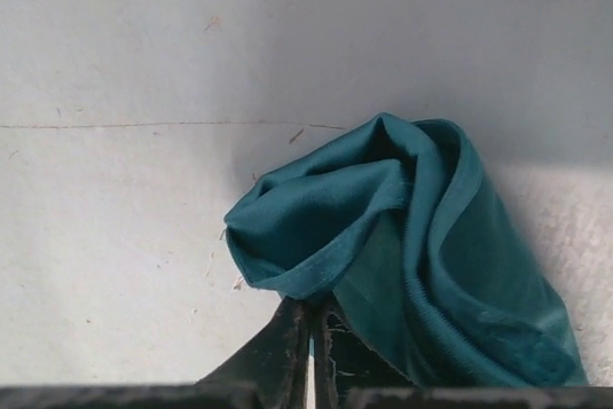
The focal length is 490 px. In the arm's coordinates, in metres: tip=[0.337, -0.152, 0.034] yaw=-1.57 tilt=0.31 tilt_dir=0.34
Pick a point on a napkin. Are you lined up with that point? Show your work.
Napkin: at (427, 250)
Where the gripper would land: (322, 253)
Gap right in the picture: about 0.030 m
Gap up in the picture: about 0.025 m
Picture right, in the arm's axes = (cos(yaw), sin(yaw)) = (cos(-1.57), sin(-1.57)) = (0.001, -1.000)
Picture up, in the arm's axes = (-sin(yaw), cos(yaw)) = (1.000, 0.001)
Move = gap right * picture right + gap up * picture up = 0.030 * (0.001, -1.000) + 0.025 * (1.000, 0.001) = (0.025, -0.030) m
Target = tip + move = (0.337, -0.152) + (0.025, -0.030) = (0.362, -0.182) m
Distance to move = sqrt(0.025^2 + (-0.030)^2) = 0.039 m
Lined up (within 0.02 m)? 0.039 >= 0.02, so no
